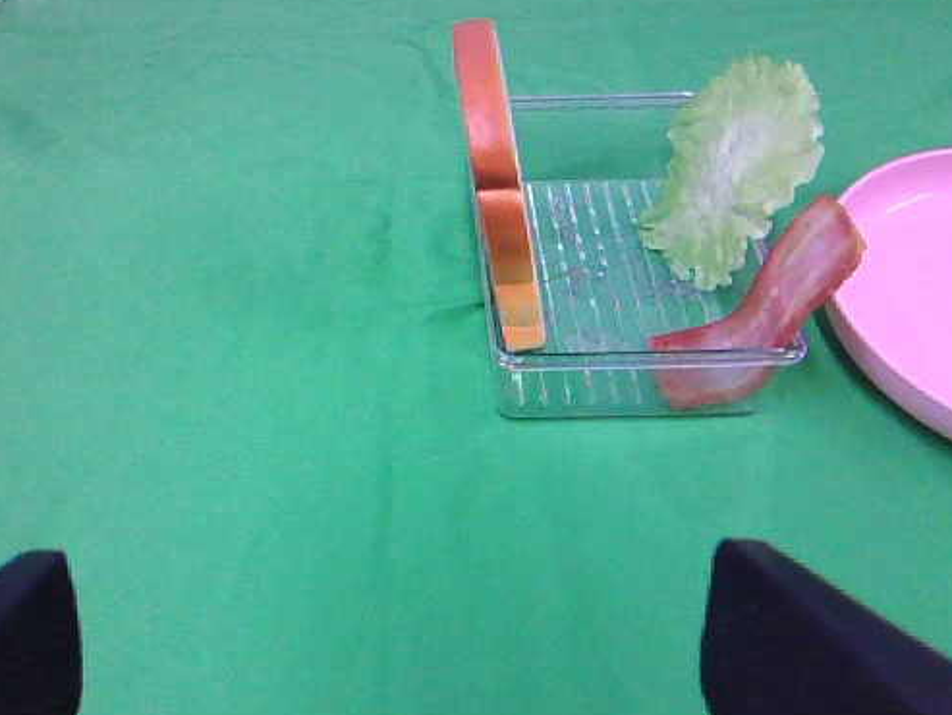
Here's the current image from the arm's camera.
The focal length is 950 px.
- finger alignment to the lettuce (cm; use signs: + is right and down): (18.0, -0.8)
- the lettuce offset from fingertips along pointing direction (cm): 37.3
- the plate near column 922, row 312 L/R of the fingertips: right
- remaining fingertip advance to the plate (cm): 34.0
